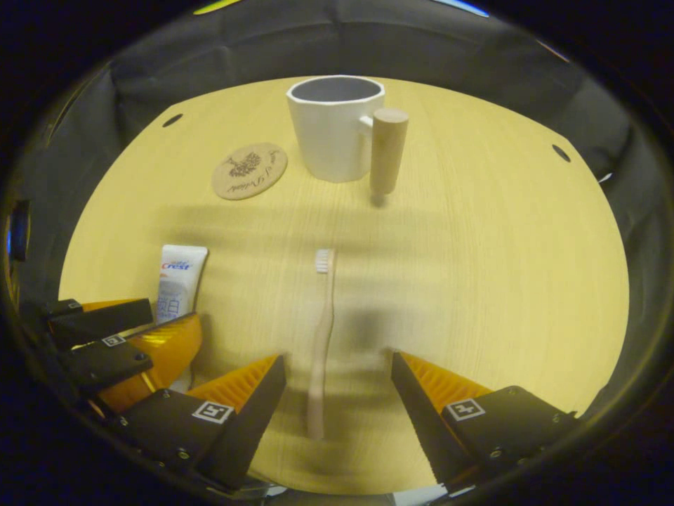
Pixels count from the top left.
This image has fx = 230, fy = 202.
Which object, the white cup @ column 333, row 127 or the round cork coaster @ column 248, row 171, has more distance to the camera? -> The round cork coaster is further away.
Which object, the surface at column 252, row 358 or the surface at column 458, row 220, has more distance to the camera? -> The surface at column 458, row 220 is further away.
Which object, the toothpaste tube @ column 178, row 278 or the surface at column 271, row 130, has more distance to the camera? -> The surface at column 271, row 130 is further away.
